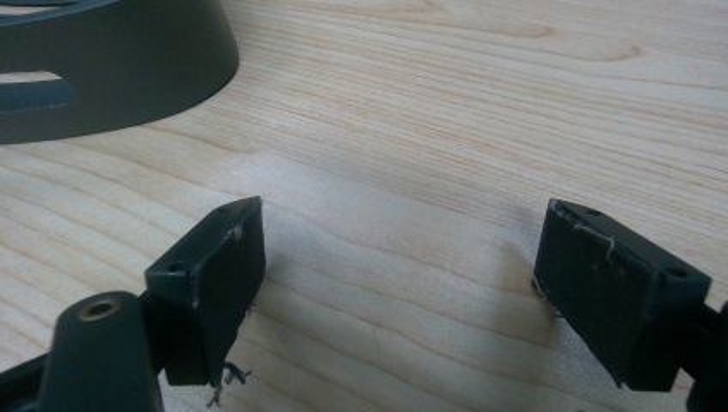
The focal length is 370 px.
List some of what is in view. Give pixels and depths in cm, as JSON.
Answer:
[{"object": "dark grey slotted corner shelf", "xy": [110, 78], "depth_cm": 16.5}]

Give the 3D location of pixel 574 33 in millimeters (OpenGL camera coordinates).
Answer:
(116, 95, -203)

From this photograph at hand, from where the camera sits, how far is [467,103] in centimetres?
18.3

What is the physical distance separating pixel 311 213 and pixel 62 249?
0.107 metres

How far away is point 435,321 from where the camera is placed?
0.134 m

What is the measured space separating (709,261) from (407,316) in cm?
11.5

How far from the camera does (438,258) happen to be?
14.5 centimetres

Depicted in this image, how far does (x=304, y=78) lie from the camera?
197 millimetres

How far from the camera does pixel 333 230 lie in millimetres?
153

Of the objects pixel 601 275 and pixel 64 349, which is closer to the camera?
pixel 64 349

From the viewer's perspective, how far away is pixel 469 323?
133 mm

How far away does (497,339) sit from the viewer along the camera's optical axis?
5.14 inches

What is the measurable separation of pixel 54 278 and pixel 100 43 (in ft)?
0.322

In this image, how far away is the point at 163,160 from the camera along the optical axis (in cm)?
17.7

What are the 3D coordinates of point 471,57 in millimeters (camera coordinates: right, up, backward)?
(57, 79, -198)

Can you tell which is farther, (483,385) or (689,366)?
(483,385)

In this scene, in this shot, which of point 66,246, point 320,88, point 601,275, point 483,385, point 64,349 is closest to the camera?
point 64,349

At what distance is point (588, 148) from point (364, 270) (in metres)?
0.115
